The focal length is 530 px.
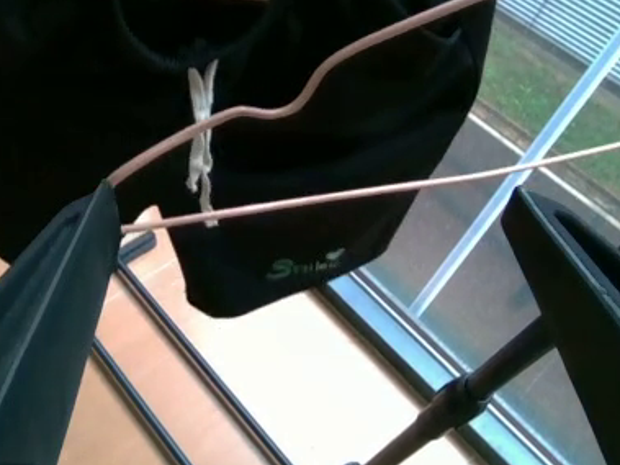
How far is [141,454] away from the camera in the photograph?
114.7 centimetres

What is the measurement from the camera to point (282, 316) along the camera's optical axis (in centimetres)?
128.7

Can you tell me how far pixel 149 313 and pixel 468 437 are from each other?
2.607 feet

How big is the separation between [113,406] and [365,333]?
61.1 cm

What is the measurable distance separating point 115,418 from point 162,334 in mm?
216

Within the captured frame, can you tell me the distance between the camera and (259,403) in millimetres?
1200

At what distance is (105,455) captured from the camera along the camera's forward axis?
3.675 feet

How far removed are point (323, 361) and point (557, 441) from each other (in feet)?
1.703

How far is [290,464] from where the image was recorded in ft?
3.731

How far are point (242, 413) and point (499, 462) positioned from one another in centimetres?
56.3

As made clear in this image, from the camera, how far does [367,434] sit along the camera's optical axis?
1176mm

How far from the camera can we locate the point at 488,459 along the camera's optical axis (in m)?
1.171

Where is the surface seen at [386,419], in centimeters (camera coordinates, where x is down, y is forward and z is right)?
(41.8, 119.1, 16.9)

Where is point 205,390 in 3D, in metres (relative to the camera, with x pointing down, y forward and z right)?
(0.367, 1.214, -0.245)

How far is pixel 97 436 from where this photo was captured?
1135 mm

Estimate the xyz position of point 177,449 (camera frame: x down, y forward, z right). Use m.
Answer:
(0.481, 1.149, -0.294)

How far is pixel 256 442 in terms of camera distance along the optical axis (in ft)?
3.831
